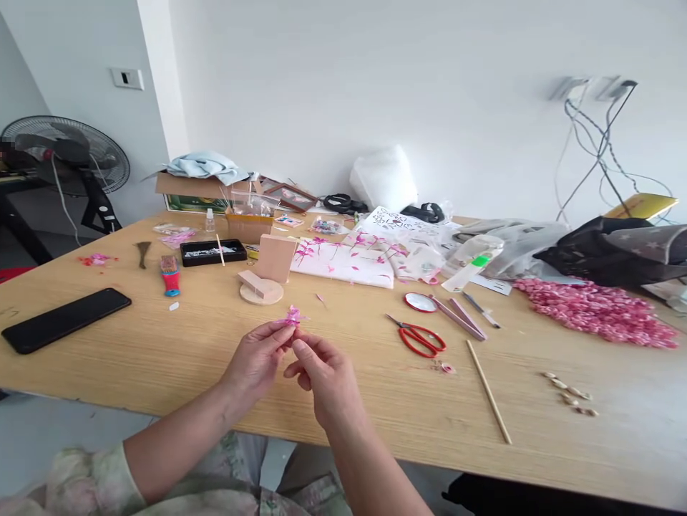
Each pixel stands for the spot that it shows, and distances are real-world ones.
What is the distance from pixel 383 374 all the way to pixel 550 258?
870mm

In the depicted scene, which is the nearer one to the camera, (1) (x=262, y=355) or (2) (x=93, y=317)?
(1) (x=262, y=355)

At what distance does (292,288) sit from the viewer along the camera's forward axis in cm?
51.4

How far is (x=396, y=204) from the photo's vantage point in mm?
1156

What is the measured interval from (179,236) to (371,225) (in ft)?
2.344

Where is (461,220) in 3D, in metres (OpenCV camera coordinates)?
(0.555, -0.243, 1.297)

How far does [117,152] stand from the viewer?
796mm

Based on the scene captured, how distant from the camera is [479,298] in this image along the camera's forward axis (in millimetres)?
688

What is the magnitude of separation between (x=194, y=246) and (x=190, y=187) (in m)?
0.317

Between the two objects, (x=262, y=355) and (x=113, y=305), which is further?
(x=113, y=305)

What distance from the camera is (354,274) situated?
0.592 m

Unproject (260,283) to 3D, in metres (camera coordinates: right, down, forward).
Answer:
(-0.177, 0.073, 0.456)

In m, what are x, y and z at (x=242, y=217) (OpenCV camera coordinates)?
(-0.283, -0.151, 0.584)

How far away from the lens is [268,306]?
1.458ft

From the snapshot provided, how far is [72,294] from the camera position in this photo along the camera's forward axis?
0.312 metres

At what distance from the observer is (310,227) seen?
0.865 m

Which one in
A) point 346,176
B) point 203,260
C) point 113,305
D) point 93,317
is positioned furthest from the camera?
point 346,176

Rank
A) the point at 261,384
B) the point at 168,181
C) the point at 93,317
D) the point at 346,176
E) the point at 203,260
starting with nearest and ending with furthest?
the point at 261,384, the point at 93,317, the point at 203,260, the point at 168,181, the point at 346,176

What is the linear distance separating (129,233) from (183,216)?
0.231 metres

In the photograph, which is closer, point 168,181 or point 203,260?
point 203,260

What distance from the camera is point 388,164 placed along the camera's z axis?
1.129 m

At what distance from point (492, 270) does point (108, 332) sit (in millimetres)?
982

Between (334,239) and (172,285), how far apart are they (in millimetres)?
570
